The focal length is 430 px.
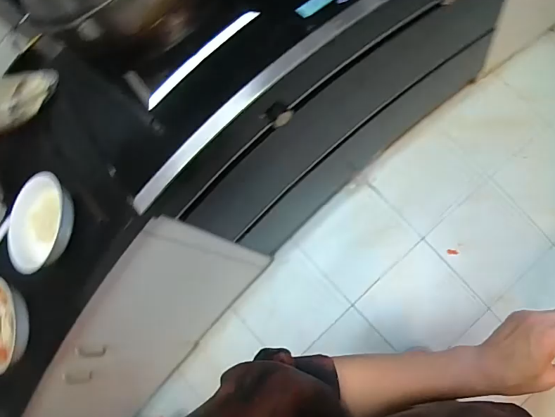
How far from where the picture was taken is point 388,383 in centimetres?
37.0

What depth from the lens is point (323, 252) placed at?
51.98 inches

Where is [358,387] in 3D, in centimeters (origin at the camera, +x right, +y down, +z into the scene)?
(7.1, 16.7, 37.7)

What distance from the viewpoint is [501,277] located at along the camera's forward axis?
44.35 inches

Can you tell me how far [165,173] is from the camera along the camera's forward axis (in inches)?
25.23

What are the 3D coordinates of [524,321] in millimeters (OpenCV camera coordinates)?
(225, 101, 342)

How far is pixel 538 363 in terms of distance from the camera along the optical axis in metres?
0.313

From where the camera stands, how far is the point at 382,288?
48.95 inches

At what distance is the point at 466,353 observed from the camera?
1.177 feet

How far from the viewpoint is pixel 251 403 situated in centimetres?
26.0

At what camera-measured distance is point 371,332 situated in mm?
1227
